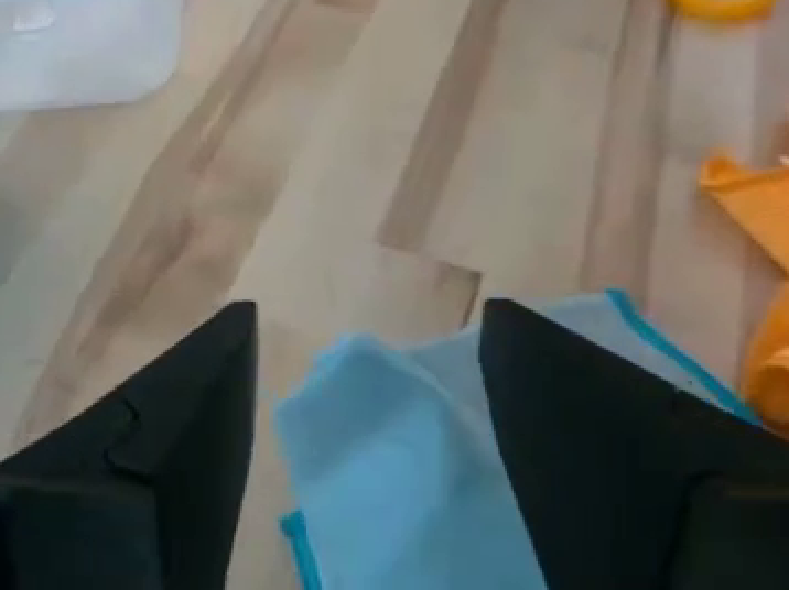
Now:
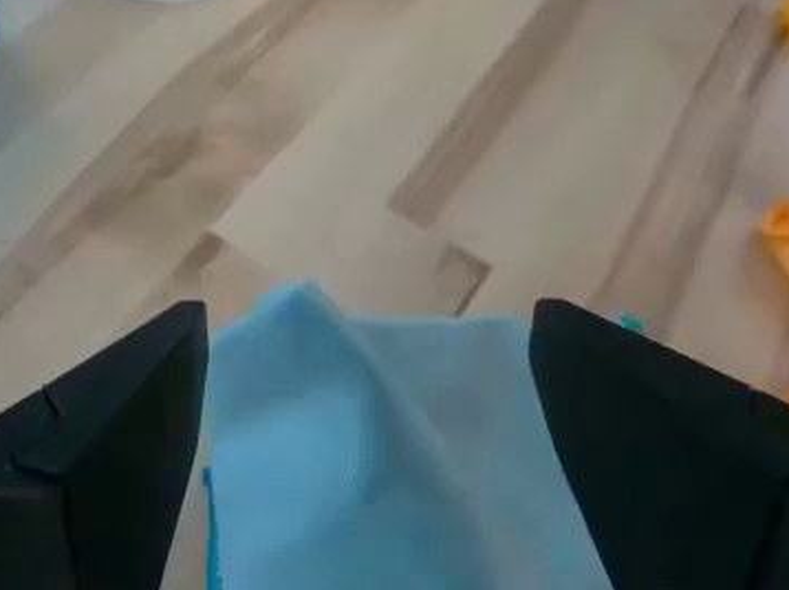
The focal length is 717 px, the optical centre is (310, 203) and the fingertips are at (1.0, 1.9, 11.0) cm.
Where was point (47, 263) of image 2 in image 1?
[81, 371]
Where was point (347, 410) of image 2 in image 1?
[422, 428]
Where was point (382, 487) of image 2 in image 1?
[461, 480]
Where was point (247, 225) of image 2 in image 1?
[259, 290]
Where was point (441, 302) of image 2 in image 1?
[449, 315]
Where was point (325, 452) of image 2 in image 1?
[409, 472]
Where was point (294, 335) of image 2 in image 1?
[357, 375]
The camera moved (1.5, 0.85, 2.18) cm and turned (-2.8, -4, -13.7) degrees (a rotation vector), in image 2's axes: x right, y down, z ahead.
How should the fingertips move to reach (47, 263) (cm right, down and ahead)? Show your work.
Match in image 1: (81, 371)
Lens distortion: small
With the camera's turn undone = (81, 371) rotated by (2.8, 4, 13.7) degrees = (108, 280)
Disparity in x = 108 − 47 = 61 px
Pixels from centre = 108 − 310 = -202 px
Depth = (focal length × move right − pixels from centre × move ahead) ÷ disparity = (717 × 1.5 − (-202) × 2.18) ÷ 61 = (1075.5 − (-440.36)) ÷ 61 = 1515.86 ÷ 61 = 24.9 cm
Right of the camera = (x − centre x) × depth ÷ focal length = (47 − 310) × 24.9 ÷ 717 = -9.1 cm
Down from the camera = (y − centre y) × depth ÷ focal length = (263 − 203) × 24.9 ÷ 717 = 2.1 cm
From the fingertips = (right, down, depth) − fingertips = (-9.1, 2.1, 24.9) − (1.0, 1.9, 11.0) = (-10.1, 0.2, 13.9) cm
Would the fingertips close on that exact spot? no
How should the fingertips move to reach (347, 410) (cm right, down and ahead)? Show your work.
Match in image 1: (422, 428)
Lens distortion: small
With the camera's turn undone = (422, 428) rotated by (2.8, 4, 13.7) degrees = (419, 418)
Disparity in x = 419 − 347 = 72 px
Pixels from centre = 419 − 310 = 109 px
Depth = (focal length × move right − pixels from centre × move ahead) ÷ disparity = (717 × 1.5 − 109 × 2.18) ÷ 72 = (1075.5 − 237.62) ÷ 72 = 837.88 ÷ 72 = 11.6 cm
Right of the camera = (x − centre x) × depth ÷ focal length = (347 − 310) × 11.6 ÷ 717 = 0.6 cm
Down from the camera = (y − centre y) × depth ÷ focal length = (410 − 203) × 11.6 ÷ 717 = 3.3 cm
From the fingertips = (right, down, depth) − fingertips = (0.6, 3.3, 11.6) − (1.0, 1.9, 11.0) = (-0.4, 1.4, 0.6) cm
Would the fingertips close on that exact spot? maybe
